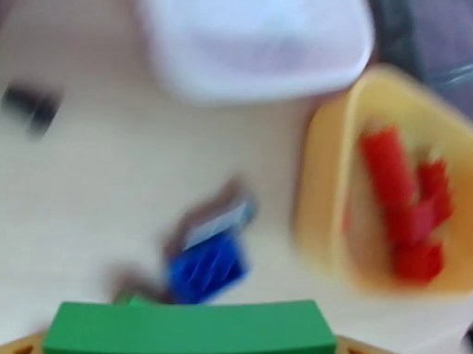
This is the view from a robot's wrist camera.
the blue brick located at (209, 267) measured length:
5 cm
